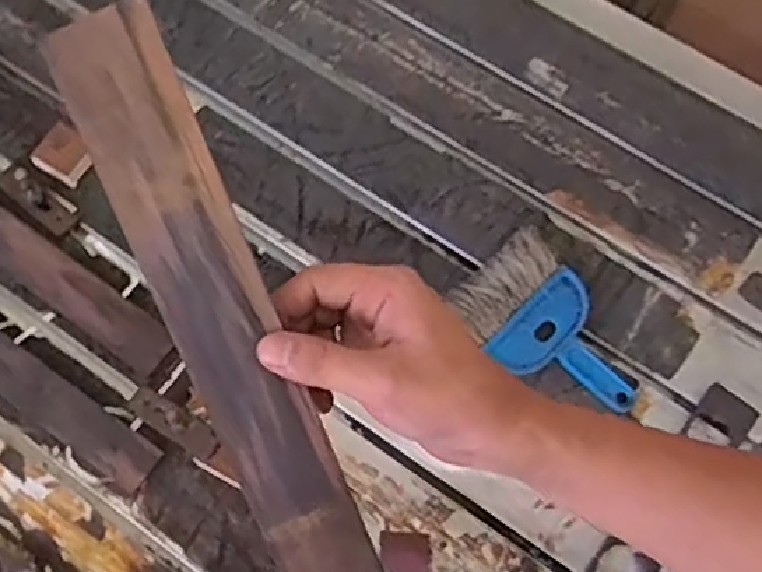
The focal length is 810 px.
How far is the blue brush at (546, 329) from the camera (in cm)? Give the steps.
Opposite edges: (488, 260), (627, 413)
Real size parallel to the image plane ≈ 19.6 cm
Size in the image = √((627 - 488)² + (413 - 260)²) = 207 px
Distance = focal length · real size / size in the image = 810 · 19.6 / 207 = 76.7 cm
